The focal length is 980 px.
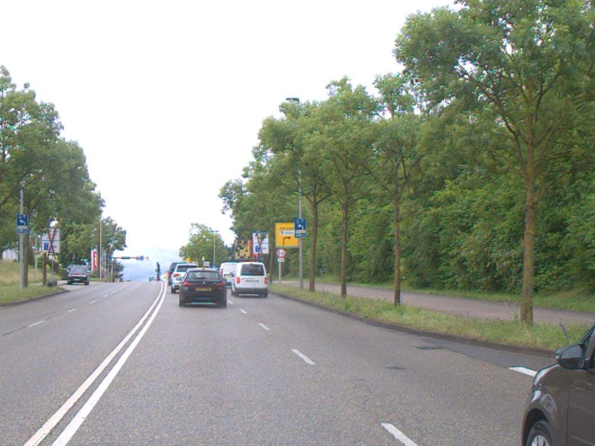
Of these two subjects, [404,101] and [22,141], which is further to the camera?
[22,141]

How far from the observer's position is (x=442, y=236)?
5025 centimetres

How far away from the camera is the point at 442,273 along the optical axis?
52.7 meters

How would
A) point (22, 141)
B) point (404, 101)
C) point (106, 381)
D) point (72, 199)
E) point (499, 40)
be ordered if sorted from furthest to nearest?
1. point (72, 199)
2. point (22, 141)
3. point (404, 101)
4. point (499, 40)
5. point (106, 381)

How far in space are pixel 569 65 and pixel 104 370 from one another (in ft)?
33.7

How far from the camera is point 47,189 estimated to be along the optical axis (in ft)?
178

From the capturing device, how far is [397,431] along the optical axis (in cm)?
941

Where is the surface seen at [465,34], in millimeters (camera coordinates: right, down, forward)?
(3109, -3332, 18724)

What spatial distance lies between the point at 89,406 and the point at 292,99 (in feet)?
129

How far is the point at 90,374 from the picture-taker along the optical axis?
45.2 ft

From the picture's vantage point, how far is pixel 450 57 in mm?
19484

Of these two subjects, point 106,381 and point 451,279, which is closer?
point 106,381

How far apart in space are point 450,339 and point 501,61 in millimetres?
5810

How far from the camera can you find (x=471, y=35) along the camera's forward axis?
62.4 feet

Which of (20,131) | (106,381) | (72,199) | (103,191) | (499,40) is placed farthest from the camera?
(103,191)

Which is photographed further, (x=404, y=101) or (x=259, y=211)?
(x=259, y=211)

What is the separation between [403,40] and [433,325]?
7.59 m

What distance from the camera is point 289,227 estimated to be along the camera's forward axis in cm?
6291

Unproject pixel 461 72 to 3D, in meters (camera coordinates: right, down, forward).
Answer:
(3.29, -2.90, 20.26)

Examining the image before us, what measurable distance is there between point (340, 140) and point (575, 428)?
85.2 ft

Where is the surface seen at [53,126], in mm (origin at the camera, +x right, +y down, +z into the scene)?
(-11867, -4472, 47122)

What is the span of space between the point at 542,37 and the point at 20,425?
41.7 feet

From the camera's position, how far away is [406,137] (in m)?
28.2
